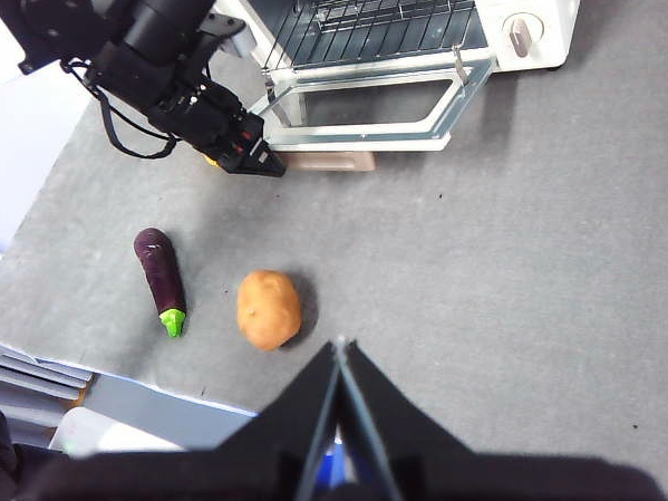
Operator: How much more must the gripper move forward for its fingers to be level with the potato at pixel (270,309)?
Robot: ~12.8 inches
Operator: how much to nudge the hand left or right for the potato at pixel (270,309)
Robot: left: 2.9 inches
